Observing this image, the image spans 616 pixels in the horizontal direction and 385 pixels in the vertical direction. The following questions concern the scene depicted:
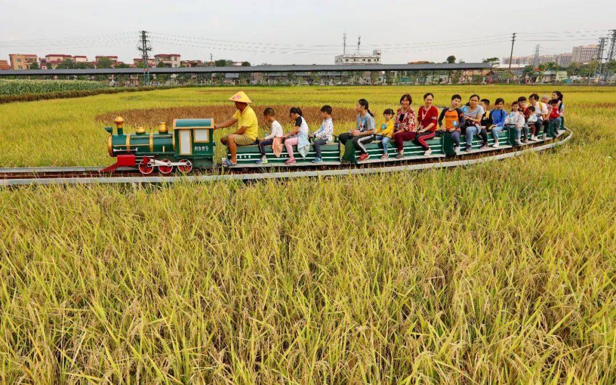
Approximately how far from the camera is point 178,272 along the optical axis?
2.71 meters

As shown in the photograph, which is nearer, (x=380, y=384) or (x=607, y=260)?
(x=380, y=384)

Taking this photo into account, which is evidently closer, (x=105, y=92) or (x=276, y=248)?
(x=276, y=248)

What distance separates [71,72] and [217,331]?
7688cm

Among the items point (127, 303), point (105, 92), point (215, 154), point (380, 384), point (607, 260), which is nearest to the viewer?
point (380, 384)

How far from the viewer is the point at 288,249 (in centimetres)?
342

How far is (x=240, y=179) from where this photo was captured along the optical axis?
5426mm

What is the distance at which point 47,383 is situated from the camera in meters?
1.93

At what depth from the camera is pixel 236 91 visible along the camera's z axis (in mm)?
36781

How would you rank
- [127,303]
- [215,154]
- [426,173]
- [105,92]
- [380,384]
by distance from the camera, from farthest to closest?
[105,92] > [215,154] > [426,173] > [127,303] > [380,384]

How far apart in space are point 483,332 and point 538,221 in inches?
84.1

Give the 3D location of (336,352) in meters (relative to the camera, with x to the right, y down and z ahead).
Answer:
(0.17, 0.95, 2.04)

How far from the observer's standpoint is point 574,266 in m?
3.01

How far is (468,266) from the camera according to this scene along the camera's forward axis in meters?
2.74

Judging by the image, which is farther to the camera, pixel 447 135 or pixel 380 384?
pixel 447 135

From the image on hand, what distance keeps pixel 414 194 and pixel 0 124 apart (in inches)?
550

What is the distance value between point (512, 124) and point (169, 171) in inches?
293

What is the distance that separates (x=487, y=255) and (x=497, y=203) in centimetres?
162

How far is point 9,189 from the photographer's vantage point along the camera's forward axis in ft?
16.9

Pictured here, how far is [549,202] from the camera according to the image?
14.5 feet

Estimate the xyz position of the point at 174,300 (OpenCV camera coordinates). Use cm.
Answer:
(-93, 76, 241)

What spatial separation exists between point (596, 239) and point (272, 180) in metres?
3.95

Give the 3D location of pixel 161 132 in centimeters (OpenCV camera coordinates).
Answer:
(-247, -101, 579)
